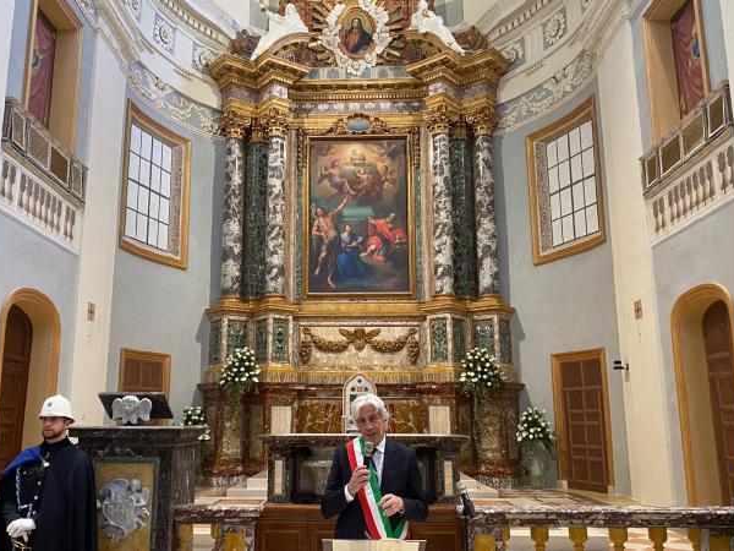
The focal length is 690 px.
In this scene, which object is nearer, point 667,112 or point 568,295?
point 667,112

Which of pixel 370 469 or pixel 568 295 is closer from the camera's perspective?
pixel 370 469

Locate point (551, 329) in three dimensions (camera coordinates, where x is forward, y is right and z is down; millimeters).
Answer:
(12905, 3389, 1004)

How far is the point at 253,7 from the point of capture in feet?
51.2

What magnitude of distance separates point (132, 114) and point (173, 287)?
10.8 ft

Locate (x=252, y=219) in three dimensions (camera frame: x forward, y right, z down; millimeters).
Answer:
(14131, -2341, -1137)

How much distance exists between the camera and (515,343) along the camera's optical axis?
1351cm

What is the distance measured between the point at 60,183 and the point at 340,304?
599 centimetres

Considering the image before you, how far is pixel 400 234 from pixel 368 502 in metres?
11.2

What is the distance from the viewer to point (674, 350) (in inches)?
362

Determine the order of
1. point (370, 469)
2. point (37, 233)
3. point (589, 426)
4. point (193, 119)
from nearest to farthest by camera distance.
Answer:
point (370, 469)
point (37, 233)
point (589, 426)
point (193, 119)

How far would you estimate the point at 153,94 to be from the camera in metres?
13.3

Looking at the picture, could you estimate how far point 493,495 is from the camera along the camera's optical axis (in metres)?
10.5

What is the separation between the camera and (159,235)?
1345 centimetres

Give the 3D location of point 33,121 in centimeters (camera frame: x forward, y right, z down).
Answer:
(899, -438, -202)

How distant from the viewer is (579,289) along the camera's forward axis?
12353 mm

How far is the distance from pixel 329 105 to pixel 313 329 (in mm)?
4846

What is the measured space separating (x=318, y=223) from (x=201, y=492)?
580cm

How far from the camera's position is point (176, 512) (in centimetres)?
378

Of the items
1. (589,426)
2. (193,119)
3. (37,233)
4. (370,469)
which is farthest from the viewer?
(193,119)

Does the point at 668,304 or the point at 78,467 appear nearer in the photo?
the point at 78,467

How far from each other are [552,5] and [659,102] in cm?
460

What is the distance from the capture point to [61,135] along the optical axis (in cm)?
1036
